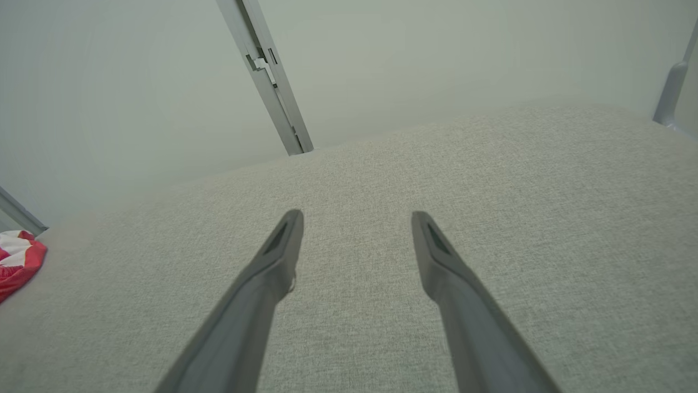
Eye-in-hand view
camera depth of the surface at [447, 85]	25.7 inches.
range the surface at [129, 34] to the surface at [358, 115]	21.8 inches.
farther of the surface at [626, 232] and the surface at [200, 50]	The surface at [200, 50].
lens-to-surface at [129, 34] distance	23.1 inches.
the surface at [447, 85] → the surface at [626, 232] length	21.5 inches.
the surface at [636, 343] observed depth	5.6 inches.
